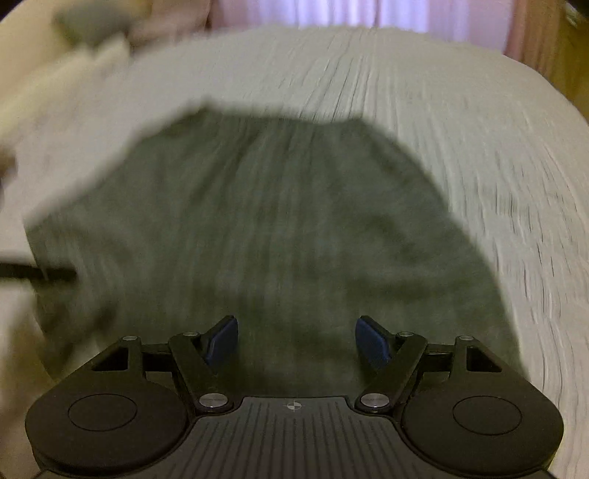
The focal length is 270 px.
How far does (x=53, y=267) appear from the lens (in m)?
0.198

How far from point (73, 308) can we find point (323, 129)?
31.1cm

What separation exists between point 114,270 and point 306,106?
13.11 inches

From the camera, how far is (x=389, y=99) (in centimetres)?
36.8

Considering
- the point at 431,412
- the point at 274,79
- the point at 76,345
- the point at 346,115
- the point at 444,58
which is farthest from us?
the point at 444,58

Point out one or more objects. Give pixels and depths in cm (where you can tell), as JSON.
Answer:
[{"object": "garment", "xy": [265, 228]}, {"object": "bedsheet", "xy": [460, 129], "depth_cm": 31.5}, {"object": "pink curtain", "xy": [368, 14]}]

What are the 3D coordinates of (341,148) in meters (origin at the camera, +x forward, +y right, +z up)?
(0.261, 0.054, 0.115)

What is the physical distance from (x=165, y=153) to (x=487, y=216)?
14.22 inches

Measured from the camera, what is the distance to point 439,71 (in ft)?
1.540

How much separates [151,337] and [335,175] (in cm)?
19.6

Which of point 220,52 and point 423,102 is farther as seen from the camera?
point 220,52

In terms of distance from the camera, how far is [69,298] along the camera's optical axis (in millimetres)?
180

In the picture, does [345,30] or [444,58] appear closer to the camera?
[444,58]

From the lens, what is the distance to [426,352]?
0.086m

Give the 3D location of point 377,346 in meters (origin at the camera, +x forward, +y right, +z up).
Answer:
(0.109, 0.037, -0.036)

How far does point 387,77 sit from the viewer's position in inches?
16.96

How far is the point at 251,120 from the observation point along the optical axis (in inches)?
11.89

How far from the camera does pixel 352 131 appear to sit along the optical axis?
0.935 ft
